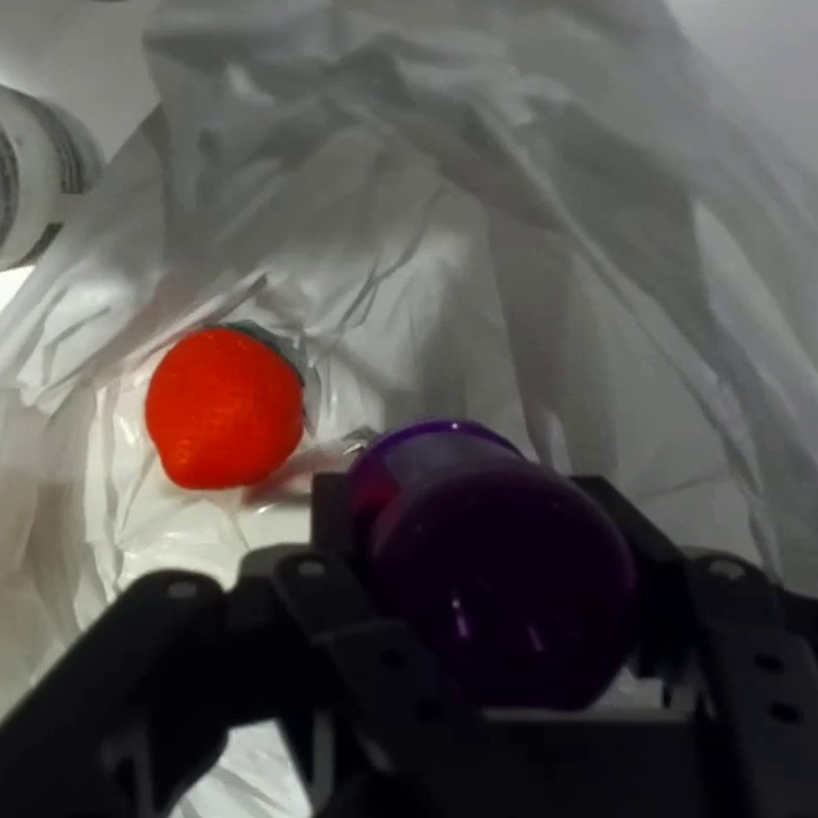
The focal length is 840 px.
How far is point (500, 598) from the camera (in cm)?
12.9
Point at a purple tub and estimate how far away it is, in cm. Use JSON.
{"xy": [496, 590], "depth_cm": 12.9}
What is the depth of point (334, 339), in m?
0.244
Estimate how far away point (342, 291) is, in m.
0.240
